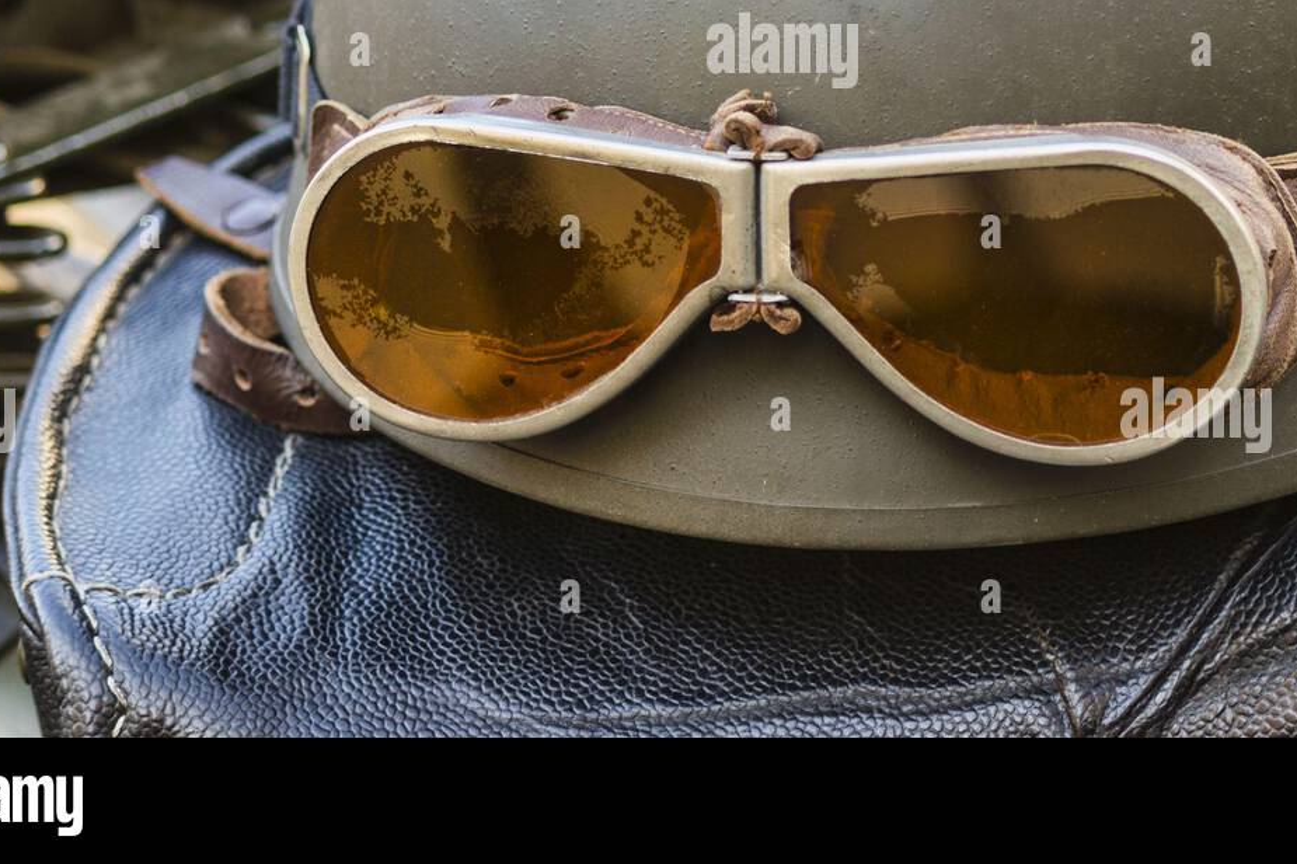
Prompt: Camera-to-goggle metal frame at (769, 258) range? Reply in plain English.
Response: Along the camera's viewing axis, the goggle metal frame at (769, 258) is 559 millimeters out.

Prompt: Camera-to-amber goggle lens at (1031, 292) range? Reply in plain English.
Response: Along the camera's viewing axis, the amber goggle lens at (1031, 292) is 566 millimeters out.

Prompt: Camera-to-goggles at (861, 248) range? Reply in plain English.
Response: Along the camera's viewing axis, the goggles at (861, 248) are 563 millimeters out.

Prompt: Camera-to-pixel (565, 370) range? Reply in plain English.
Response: Along the camera's viewing axis, pixel (565, 370) is 584 millimeters out.

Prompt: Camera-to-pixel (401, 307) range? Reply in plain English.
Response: Along the camera's viewing axis, pixel (401, 307) is 593 millimeters out.

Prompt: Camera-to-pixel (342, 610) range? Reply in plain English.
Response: Along the camera's viewing axis, pixel (342, 610) is 606 millimeters out.

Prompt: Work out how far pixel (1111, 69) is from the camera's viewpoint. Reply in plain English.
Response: The depth of pixel (1111, 69) is 571 millimeters.

